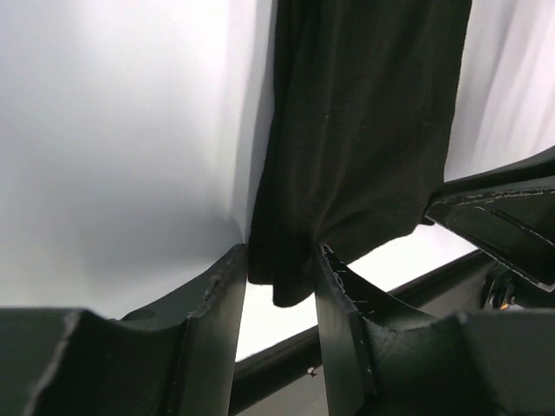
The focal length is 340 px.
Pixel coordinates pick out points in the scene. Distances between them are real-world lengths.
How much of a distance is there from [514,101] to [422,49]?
0.16 m

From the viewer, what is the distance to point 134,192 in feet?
0.37

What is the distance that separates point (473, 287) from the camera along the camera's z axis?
370 mm

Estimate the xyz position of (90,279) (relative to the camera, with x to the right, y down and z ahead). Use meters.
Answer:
(-0.064, 0.025, 0.114)

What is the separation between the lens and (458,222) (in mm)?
202

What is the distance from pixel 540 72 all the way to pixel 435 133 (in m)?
0.18

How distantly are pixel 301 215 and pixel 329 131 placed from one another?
3.9cm

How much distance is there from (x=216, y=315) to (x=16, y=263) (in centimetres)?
6.4

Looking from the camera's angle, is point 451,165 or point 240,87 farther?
point 451,165

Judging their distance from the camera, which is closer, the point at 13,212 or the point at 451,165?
the point at 13,212

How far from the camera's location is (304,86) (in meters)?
0.13

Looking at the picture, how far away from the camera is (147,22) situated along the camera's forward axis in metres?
0.10

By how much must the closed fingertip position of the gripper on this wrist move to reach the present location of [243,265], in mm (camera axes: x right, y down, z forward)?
(-13, 7, -8)

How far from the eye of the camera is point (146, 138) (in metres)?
0.11

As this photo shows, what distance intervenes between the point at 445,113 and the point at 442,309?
0.22 m

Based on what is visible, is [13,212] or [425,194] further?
[425,194]

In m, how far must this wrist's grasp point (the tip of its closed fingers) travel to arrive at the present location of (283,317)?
0.06

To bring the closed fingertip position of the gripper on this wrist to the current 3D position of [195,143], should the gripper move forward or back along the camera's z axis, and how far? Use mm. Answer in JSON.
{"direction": "back", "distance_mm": 29}

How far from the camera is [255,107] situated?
130 millimetres

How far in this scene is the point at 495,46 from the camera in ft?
0.73

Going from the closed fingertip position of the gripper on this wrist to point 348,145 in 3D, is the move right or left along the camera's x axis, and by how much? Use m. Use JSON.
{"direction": "right", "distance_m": 0.035}

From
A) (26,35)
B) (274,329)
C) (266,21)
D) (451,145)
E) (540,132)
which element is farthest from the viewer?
(540,132)

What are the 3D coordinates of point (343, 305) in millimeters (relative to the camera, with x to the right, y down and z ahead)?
(16, 23, 80)

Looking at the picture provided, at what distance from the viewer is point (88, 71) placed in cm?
9.4

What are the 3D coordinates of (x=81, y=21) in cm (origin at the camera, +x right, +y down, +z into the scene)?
(-5.2, -5.0, 8.9)

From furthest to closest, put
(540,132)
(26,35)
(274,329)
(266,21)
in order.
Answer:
(540,132)
(274,329)
(266,21)
(26,35)

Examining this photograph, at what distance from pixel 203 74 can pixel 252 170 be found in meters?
0.04
